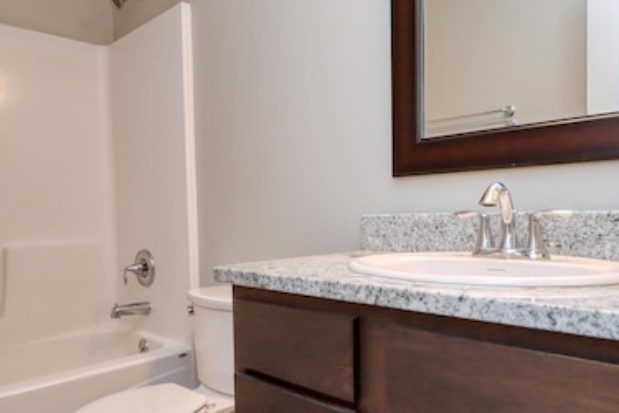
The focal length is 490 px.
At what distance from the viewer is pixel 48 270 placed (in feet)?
8.04

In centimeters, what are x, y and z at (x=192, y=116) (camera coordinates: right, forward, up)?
(-51, 215, 38)

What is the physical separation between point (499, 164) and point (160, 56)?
1.67m

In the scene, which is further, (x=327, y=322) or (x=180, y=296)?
(x=180, y=296)

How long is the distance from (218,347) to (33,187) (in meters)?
1.47

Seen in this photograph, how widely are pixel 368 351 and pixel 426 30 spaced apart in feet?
2.99

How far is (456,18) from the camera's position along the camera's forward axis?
1295 millimetres

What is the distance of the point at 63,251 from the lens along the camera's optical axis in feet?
8.24

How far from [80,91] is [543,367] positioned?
8.74 feet

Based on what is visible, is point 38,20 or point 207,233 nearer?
point 207,233

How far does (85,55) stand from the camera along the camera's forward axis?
2660 millimetres

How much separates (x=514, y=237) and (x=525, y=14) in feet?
1.75

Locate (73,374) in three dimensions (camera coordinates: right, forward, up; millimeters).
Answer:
(-888, 1750, -630)

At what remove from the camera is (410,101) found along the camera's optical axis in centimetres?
134

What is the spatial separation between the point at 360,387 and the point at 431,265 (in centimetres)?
41

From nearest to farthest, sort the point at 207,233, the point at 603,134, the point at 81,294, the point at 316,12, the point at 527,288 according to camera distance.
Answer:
the point at 527,288, the point at 603,134, the point at 316,12, the point at 207,233, the point at 81,294

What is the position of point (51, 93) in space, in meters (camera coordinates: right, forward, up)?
(-1.33, 2.53, 0.57)

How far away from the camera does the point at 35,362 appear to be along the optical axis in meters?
2.30

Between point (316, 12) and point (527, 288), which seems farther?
point (316, 12)

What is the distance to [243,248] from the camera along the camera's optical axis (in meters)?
1.92

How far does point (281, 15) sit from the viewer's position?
68.7 inches

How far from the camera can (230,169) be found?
1965 mm

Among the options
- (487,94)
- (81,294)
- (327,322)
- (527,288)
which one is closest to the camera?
(527,288)
